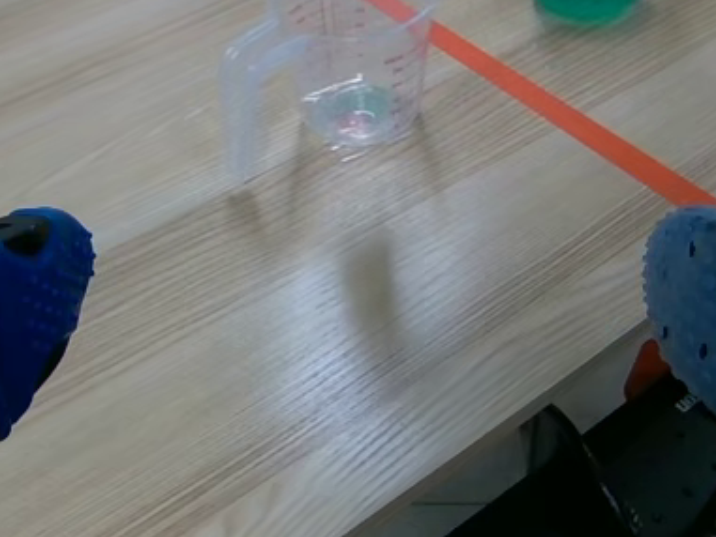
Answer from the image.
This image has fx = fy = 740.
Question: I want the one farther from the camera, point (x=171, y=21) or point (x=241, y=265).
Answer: Point (x=171, y=21).

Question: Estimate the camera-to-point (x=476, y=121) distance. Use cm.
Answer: 44.7 cm.

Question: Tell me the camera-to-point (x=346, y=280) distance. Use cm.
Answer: 37.5 cm.

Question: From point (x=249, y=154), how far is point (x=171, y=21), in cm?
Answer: 20.2 cm.

